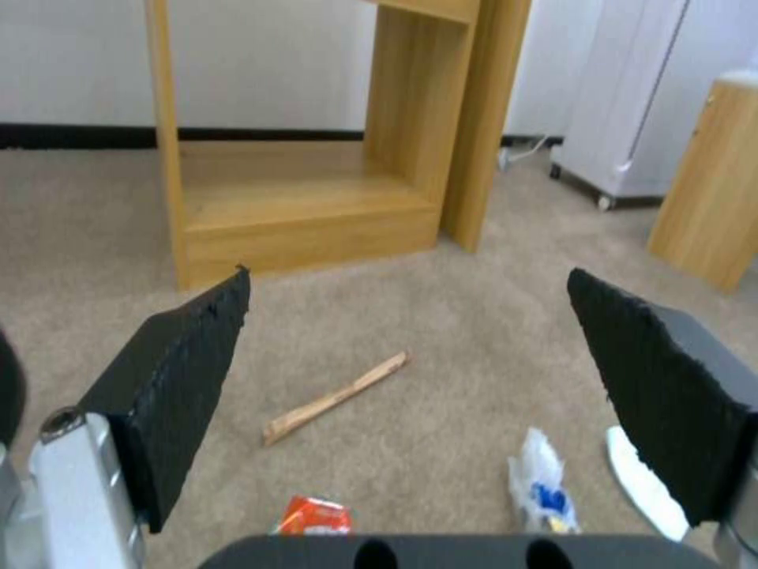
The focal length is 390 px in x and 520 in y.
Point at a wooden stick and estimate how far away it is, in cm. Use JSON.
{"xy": [283, 425], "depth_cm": 50.7}
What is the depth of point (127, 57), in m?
1.029
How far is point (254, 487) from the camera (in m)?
0.457
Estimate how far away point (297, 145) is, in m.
1.063
